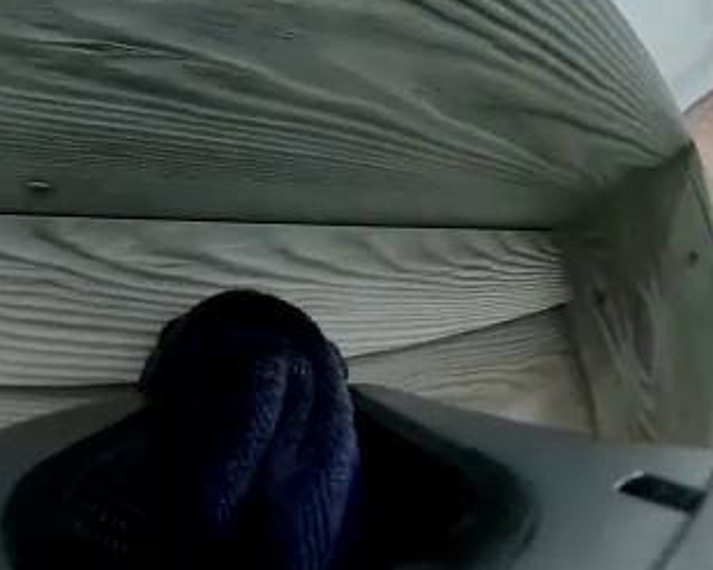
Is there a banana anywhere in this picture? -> No, there isn't.
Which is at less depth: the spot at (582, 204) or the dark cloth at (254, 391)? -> dark cloth at (254, 391)
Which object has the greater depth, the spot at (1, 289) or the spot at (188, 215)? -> spot at (188, 215)
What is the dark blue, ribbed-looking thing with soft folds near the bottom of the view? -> It looks like a piece of dark blue knitted or towel-like fabric.
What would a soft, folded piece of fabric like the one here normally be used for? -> Possibly wiping, drying or wearing.
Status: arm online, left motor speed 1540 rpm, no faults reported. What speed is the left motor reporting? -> The left motor is reporting 1540 rpm.
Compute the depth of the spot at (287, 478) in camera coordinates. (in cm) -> 8.1
